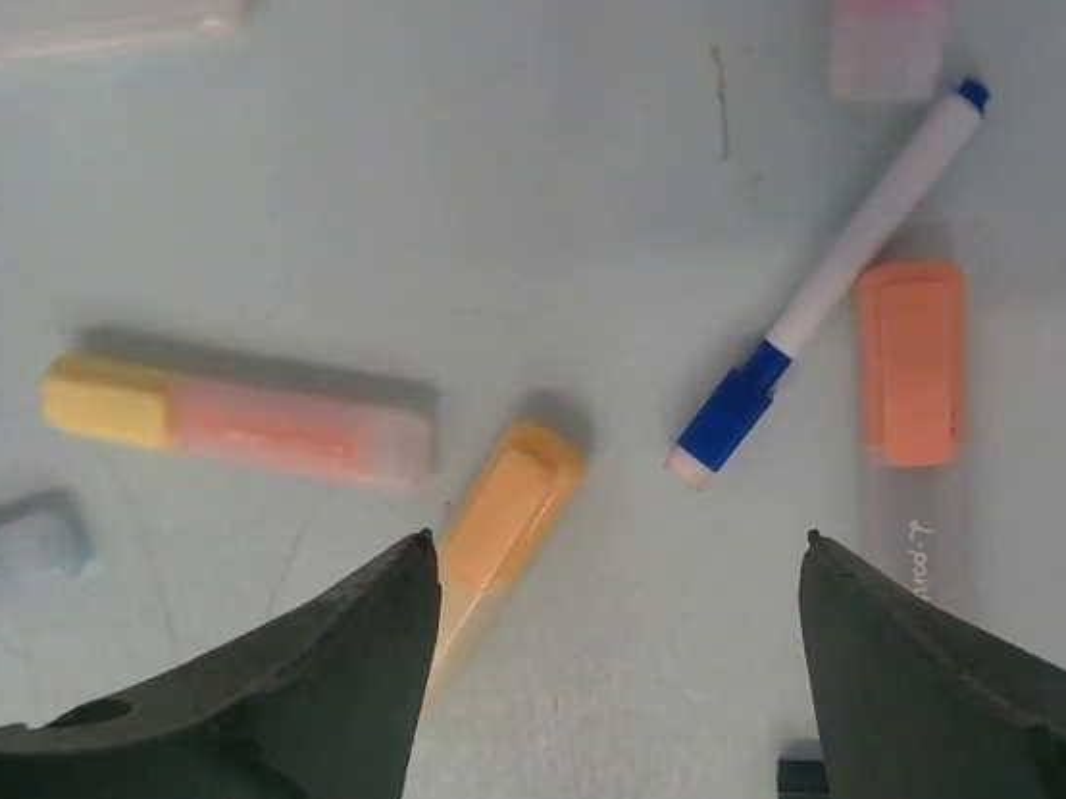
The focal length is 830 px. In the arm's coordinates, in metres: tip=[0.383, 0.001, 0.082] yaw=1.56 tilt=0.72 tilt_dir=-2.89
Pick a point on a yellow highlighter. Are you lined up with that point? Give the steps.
Yellow highlighter: at (532, 476)
Spot straight below the gripper: (675, 477)
Gap right in the picture: about -0.035 m
Gap up in the picture: about 0.001 m
Picture right, in the arm's axes = (cos(yaw), sin(yaw)) = (cos(1.56), sin(1.56)) = (0.011, 1.000)
Picture up, in the arm's axes = (-sin(yaw), cos(yaw)) = (-1.000, 0.011)
Move = gap right * picture right + gap up * picture up = -0.035 * (0.011, 1.000) + 0.001 * (-1.000, 0.011) = (-0.001, -0.035) m
New position = tip + move = (0.383, 0.001) + (-0.001, -0.035) = (0.382, -0.034) m
Length of the move = sqrt((-0.001)^2 + (-0.035)^2) = 0.035 m
Lined up (within 0.02 m)? 0.035 >= 0.02, so no
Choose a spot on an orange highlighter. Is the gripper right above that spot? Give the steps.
Orange highlighter: at (911, 293)
Spot straight below the gripper: (675, 477)
Gap right in the picture: about 0.054 m
Gap up in the picture: about 0.047 m
Picture right, in the arm's axes = (cos(yaw), sin(yaw)) = (cos(1.56), sin(1.56)) = (0.011, 1.000)
Picture up, in the arm's axes = (-sin(yaw), cos(yaw)) = (-1.000, 0.011)
Move = gap right * picture right + gap up * picture up = 0.054 * (0.011, 1.000) + 0.047 * (-1.000, 0.011) = (-0.046, 0.055) m
New position = tip + move = (0.383, 0.001) + (-0.046, 0.055) = (0.337, 0.056) m
Length of the move = sqrt((-0.046)^2 + 0.055^2) = 0.072 m
Lined up (within 0.02 m)? 0.072 >= 0.02, so no
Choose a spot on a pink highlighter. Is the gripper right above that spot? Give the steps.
Pink highlighter: at (345, 439)
Spot straight below the gripper: (675, 477)
Gap right in the picture: about -0.089 m
Gap up in the picture: about 0.007 m
Picture right, in the arm's axes = (cos(yaw), sin(yaw)) = (cos(1.56), sin(1.56)) = (0.011, 1.000)
Picture up, in the arm's axes = (-sin(yaw), cos(yaw)) = (-1.000, 0.011)
Move = gap right * picture right + gap up * picture up = -0.089 * (0.011, 1.000) + 0.007 * (-1.000, 0.011) = (-0.008, -0.089) m
New position = tip + move = (0.383, 0.001) + (-0.008, -0.089) = (0.375, -0.088) m
Length of the move = sqrt((-0.008)^2 + (-0.089)^2) = 0.089 m
Lined up (within 0.02 m)? 0.089 >= 0.02, so no
